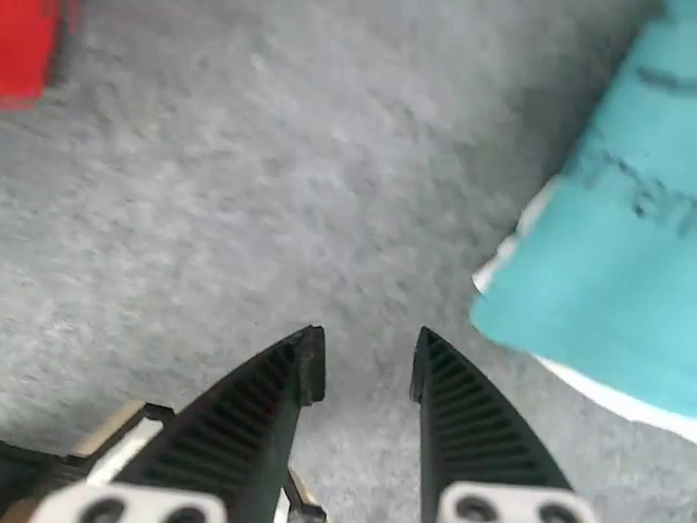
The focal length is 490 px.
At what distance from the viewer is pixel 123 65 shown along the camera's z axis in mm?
189

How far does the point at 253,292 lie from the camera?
229 millimetres

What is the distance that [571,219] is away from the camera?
162mm

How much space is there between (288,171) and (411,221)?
2.24 inches

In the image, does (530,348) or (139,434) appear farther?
(139,434)

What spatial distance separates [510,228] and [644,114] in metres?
0.073

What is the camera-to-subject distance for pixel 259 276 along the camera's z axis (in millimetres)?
226

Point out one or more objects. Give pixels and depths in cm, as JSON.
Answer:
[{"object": "white shirt", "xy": [615, 396], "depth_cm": 20.0}, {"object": "teal shirt", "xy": [610, 251], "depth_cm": 16.9}]

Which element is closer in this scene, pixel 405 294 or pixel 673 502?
pixel 405 294

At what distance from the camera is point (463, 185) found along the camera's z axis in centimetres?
20.6

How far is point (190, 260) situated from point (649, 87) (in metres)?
0.188

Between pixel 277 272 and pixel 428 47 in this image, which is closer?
pixel 428 47

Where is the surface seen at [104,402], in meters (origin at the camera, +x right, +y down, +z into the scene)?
(-0.134, 0.073, 0.258)

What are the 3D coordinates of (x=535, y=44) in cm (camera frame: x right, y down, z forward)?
(6.5, -8.1, 18.3)

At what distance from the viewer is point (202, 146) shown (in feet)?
0.662

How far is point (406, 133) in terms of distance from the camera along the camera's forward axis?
0.649ft

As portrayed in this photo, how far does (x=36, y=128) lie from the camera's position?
20.0 cm

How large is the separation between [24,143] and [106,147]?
0.034 m
